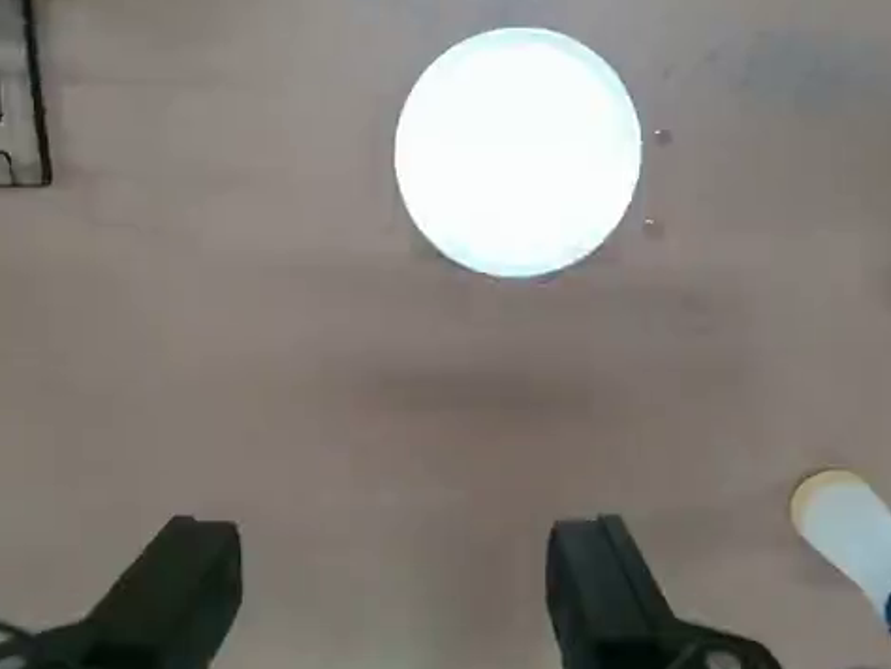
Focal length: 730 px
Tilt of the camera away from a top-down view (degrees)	16°
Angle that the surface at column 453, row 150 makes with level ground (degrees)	4°
